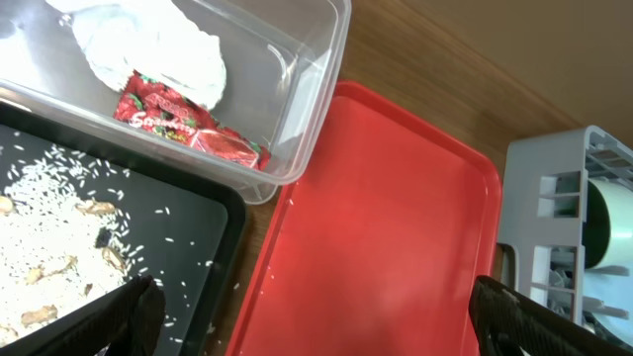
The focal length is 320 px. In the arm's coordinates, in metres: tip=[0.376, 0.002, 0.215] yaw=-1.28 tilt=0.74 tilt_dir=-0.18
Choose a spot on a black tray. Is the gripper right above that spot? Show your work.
Black tray: at (176, 229)
Spot straight below the gripper: (223, 257)
Gap right in the picture ~ -0.041 m
Gap up in the picture ~ 0.024 m
Picture right, in the arm's axes = (cos(yaw), sin(yaw)) = (cos(-1.28), sin(-1.28)) = (0.287, -0.958)
Picture up, in the arm's axes = (-sin(yaw), cos(yaw)) = (0.958, 0.287)
Move = gap right * picture right + gap up * picture up = -0.041 * (0.287, -0.958) + 0.024 * (0.958, 0.287) = (0.011, 0.046) m
Target = tip + move = (0.376, 0.002) + (0.011, 0.046) = (0.387, 0.048) m
Distance to move = sqrt(0.011**2 + 0.046**2) = 0.047 m
Lined up (within 0.02 m)? 0.047 >= 0.02, so no
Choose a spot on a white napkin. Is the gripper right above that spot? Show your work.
White napkin: at (148, 40)
Spot straight below the gripper: (223, 257)
Gap right in the picture ~ -0.076 m
Gap up in the picture ~ 0.179 m
Picture right, in the arm's axes = (cos(yaw), sin(yaw)) = (cos(-1.28), sin(-1.28)) = (0.287, -0.958)
Picture up, in the arm's axes = (-sin(yaw), cos(yaw)) = (0.958, 0.287)
Move = gap right * picture right + gap up * picture up = -0.076 * (0.287, -0.958) + 0.179 * (0.958, 0.287) = (0.150, 0.124) m
Target = tip + move = (0.376, 0.002) + (0.150, 0.124) = (0.526, 0.126) m
Distance to move = sqrt(0.150**2 + 0.124**2) = 0.195 m
Lined up (within 0.02 m)? 0.195 >= 0.02, so no
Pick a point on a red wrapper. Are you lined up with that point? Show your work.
Red wrapper: at (183, 125)
Spot straight below the gripper: (223, 257)
Gap right in the picture ~ -0.043 m
Gap up in the picture ~ 0.116 m
Picture right, in the arm's axes = (cos(yaw), sin(yaw)) = (cos(-1.28), sin(-1.28)) = (0.287, -0.958)
Picture up, in the arm's axes = (-sin(yaw), cos(yaw)) = (0.958, 0.287)
Move = gap right * picture right + gap up * picture up = -0.043 * (0.287, -0.958) + 0.116 * (0.958, 0.287) = (0.099, 0.074) m
Target = tip + move = (0.376, 0.002) + (0.099, 0.074) = (0.475, 0.076) m
Distance to move = sqrt(0.099**2 + 0.074**2) = 0.124 m
Lined up (within 0.02 m)? 0.124 >= 0.02, so no
